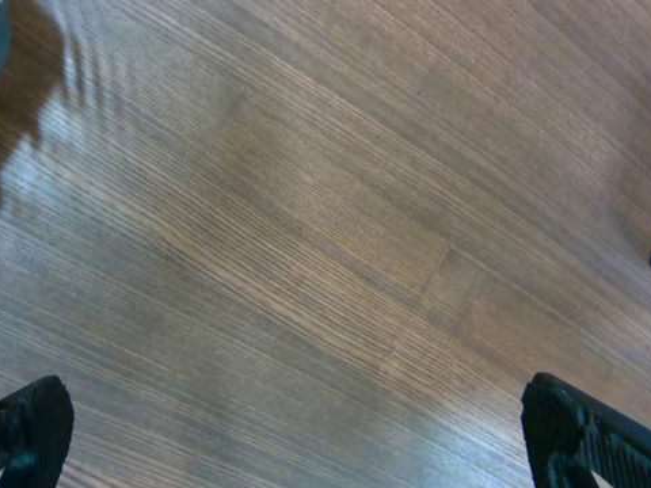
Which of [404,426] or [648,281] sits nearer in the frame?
[404,426]

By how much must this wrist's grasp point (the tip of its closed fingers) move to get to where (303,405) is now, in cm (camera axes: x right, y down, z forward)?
(-0.7, 6.5, 17.2)

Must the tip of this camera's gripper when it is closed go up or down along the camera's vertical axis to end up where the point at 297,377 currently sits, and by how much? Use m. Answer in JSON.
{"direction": "down", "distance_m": 0.047}

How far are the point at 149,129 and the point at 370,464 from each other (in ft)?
0.80

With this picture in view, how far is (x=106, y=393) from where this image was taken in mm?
232

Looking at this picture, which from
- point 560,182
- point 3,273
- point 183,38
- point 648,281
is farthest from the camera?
point 648,281

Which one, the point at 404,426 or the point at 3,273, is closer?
the point at 3,273

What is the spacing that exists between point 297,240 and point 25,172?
15.2 centimetres

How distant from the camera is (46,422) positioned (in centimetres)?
8.1

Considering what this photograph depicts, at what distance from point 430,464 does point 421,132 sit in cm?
22.0

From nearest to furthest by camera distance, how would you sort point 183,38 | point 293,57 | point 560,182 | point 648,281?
point 183,38 < point 293,57 < point 560,182 < point 648,281

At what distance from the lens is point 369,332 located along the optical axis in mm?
281

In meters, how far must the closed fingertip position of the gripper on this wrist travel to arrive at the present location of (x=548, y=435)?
0.05

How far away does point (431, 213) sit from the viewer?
297 millimetres

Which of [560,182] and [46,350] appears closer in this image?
[46,350]

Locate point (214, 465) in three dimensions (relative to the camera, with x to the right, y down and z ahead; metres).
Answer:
(-0.064, 0.128, 0.249)

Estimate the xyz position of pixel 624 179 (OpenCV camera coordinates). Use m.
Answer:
(0.230, -0.050, 0.351)

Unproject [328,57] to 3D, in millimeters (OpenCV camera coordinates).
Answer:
(2, -117, 276)

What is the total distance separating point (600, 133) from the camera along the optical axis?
344 mm

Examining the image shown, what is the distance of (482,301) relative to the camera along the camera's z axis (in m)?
0.31

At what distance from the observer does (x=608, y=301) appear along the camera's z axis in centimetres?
34.4

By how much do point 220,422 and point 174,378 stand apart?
3.7 cm

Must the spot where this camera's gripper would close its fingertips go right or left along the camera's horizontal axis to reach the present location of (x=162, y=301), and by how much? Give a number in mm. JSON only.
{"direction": "left", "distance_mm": 85}

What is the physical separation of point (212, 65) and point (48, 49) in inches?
3.42

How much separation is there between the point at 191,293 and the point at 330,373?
0.321 ft

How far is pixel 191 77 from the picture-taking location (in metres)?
0.25

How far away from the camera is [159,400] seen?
9.47 inches
